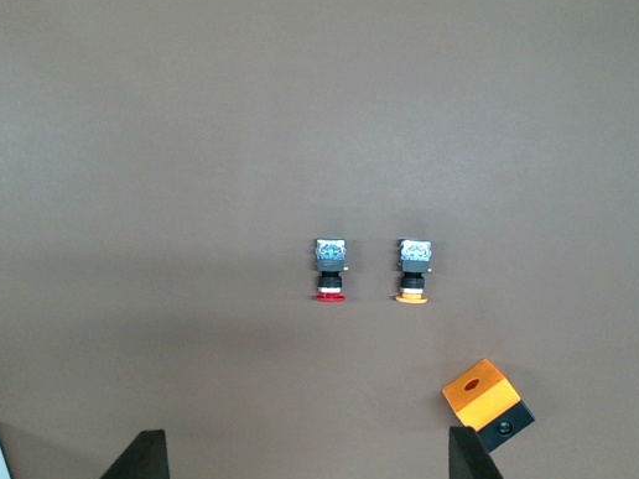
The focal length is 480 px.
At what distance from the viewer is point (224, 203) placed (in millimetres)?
601

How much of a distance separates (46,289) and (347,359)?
39.1cm

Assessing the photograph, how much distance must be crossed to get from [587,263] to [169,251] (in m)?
0.53

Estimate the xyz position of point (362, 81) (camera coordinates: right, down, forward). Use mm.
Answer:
(52, -191, 584)

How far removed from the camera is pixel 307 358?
0.61 metres

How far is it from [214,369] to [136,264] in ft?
0.54

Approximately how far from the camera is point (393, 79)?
583 mm

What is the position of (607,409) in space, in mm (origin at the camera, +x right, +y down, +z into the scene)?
(380, 224, 602)

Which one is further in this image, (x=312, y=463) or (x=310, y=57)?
(x=312, y=463)

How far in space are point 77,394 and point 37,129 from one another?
1.105 ft

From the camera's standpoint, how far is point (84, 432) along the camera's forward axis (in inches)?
24.64

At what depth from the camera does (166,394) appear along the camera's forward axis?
620mm

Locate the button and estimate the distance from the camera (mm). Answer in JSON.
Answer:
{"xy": [332, 272], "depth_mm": 586}

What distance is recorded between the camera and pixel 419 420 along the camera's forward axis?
2.012 feet

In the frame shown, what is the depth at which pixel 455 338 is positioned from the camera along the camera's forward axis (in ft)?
1.98

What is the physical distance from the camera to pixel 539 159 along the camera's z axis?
0.58 metres
